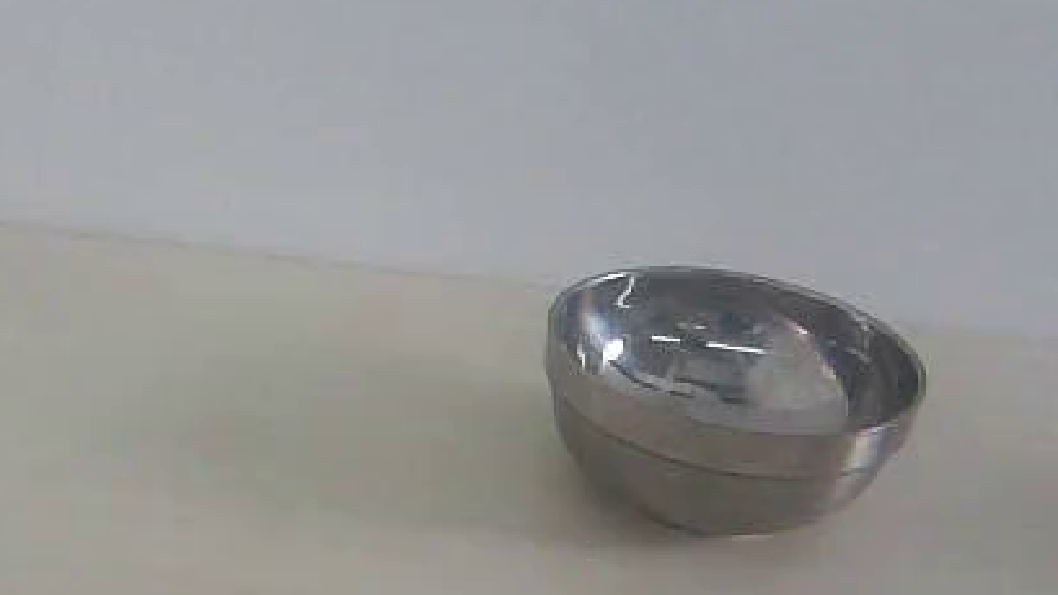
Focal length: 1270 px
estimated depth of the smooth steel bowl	507 mm
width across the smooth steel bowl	123 mm
